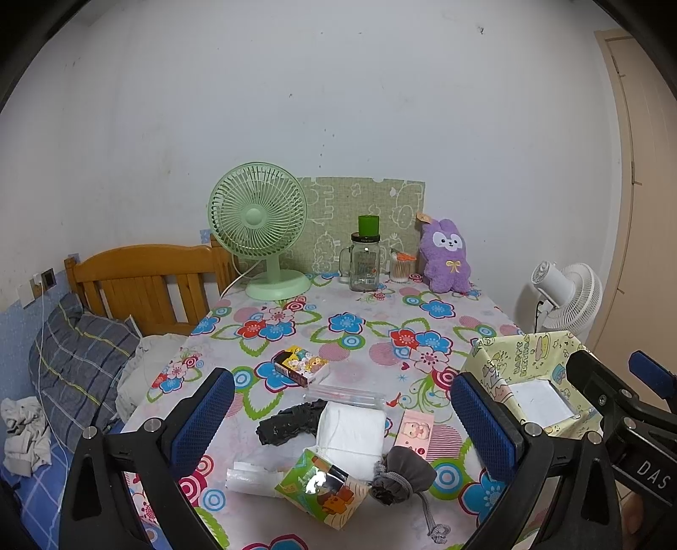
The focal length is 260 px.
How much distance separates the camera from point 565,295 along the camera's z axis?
0.61 m

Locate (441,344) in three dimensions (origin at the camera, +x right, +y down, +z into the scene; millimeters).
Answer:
(184, 89, 447)

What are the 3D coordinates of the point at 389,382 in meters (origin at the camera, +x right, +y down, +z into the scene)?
(0.070, 0.128, 0.364)

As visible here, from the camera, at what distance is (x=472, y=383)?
3.71 inches

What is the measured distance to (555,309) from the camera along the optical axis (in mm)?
655

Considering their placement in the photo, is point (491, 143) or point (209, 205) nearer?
point (209, 205)

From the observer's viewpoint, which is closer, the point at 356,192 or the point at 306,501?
the point at 306,501

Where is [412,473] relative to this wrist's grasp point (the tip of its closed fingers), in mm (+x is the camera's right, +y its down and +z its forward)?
(68, 132, 67)

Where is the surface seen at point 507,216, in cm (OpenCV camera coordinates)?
(54.9, -26.2, 70.5)

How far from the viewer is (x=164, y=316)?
0.80 metres

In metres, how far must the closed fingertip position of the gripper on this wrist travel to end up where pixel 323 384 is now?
0.25

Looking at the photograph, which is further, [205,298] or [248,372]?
[205,298]

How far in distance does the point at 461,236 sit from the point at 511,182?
28.8cm

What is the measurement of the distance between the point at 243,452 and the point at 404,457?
0.18 meters

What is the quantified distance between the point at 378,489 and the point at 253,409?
19.6cm

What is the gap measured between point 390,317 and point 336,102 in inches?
23.28

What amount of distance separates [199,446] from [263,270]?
2.443 feet

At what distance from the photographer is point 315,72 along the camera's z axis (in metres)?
0.53

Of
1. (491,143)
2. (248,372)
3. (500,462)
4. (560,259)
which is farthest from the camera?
(560,259)

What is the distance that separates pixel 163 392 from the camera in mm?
315

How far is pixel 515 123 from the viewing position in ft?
1.86

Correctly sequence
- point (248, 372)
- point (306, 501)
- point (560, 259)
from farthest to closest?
point (560, 259) > point (248, 372) > point (306, 501)

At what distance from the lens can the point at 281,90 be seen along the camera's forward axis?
549 millimetres

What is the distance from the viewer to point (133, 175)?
0.61m

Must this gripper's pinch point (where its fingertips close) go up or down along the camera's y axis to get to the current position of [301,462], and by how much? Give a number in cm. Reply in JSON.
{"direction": "down", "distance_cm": 11.6}

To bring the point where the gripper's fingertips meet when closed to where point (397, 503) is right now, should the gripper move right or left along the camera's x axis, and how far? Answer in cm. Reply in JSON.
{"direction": "right", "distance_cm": 5.6}

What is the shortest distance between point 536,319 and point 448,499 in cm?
75.2
